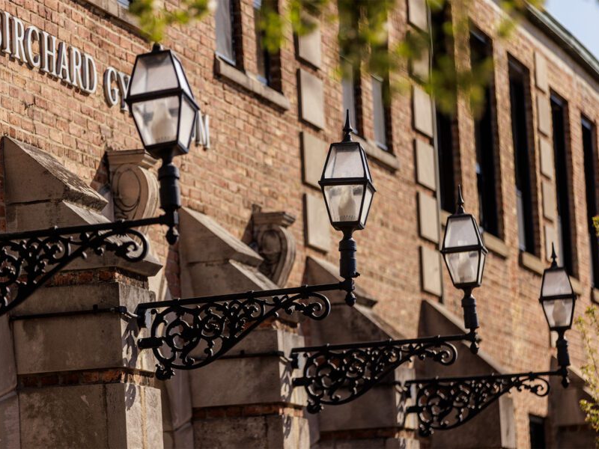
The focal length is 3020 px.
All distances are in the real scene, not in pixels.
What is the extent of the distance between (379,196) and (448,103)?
1726 cm

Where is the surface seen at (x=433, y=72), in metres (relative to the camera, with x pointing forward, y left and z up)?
(12.29, -0.54, 0.62)

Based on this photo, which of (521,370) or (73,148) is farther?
(521,370)

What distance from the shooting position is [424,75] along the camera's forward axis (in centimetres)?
3090

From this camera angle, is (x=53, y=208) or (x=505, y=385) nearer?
(x=53, y=208)

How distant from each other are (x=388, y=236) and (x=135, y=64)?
1541 centimetres

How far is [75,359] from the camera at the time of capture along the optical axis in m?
16.7

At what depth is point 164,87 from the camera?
13.6 m

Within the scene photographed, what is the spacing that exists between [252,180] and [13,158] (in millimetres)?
6768

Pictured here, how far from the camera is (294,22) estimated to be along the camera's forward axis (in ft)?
41.4

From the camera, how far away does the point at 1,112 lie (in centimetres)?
1752

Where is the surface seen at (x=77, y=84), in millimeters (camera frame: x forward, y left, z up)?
(19259, 1418, 896)

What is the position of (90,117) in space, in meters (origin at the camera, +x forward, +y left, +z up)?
(19.43, 1.35, 0.69)

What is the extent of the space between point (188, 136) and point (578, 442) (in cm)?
2320

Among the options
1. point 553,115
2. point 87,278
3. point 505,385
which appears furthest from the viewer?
point 553,115

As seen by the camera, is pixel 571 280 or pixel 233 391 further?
pixel 571 280

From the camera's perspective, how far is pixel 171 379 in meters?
20.7

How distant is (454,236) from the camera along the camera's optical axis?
22.1 metres

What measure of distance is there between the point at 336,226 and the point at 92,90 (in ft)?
8.68

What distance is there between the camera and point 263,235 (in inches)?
931

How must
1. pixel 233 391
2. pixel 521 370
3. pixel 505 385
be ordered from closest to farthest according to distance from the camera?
pixel 233 391 → pixel 505 385 → pixel 521 370

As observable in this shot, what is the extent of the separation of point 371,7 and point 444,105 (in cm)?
49

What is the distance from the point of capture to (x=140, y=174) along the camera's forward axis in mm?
19558
